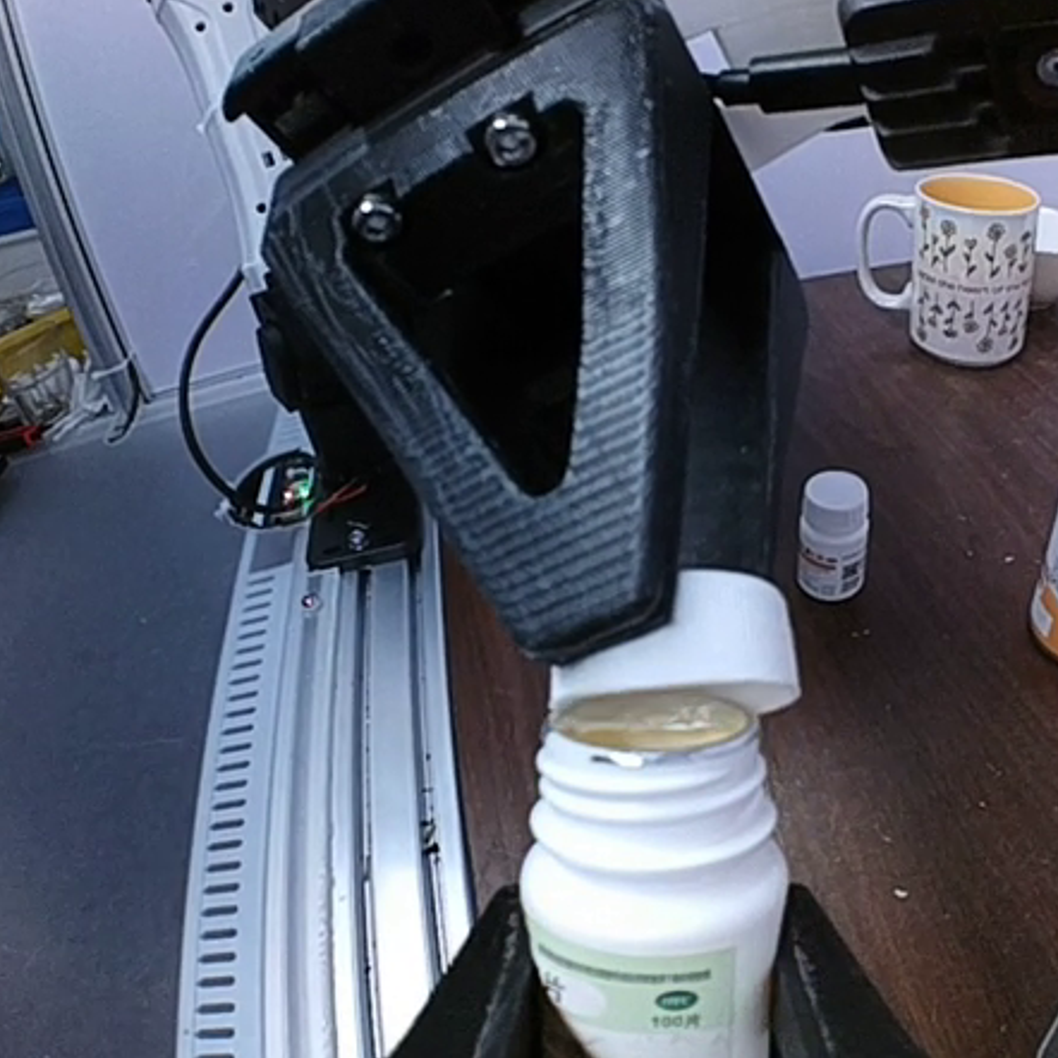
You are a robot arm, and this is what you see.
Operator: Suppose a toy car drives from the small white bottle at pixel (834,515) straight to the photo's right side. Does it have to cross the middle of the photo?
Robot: No
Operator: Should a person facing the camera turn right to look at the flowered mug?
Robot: No
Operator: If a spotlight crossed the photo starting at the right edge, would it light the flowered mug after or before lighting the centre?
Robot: Before
